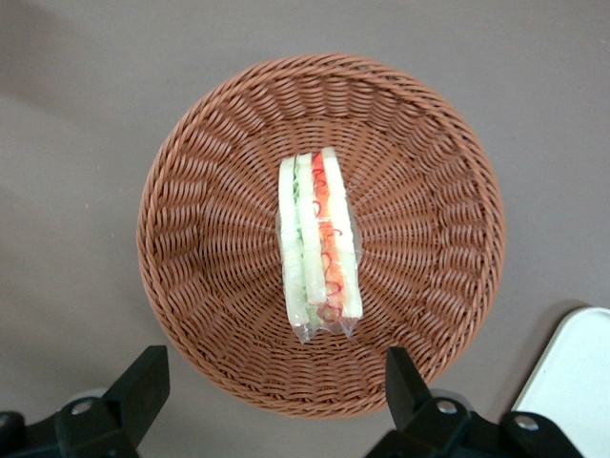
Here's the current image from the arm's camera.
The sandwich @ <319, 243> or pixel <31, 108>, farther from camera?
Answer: pixel <31, 108>
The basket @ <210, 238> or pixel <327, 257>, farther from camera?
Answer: basket @ <210, 238>
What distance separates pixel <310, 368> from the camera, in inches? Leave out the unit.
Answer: 13.2
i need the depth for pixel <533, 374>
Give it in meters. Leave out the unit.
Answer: 0.357
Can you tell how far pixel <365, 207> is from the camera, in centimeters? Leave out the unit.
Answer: 32.9
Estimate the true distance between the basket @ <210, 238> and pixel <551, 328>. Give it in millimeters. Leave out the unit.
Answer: 338
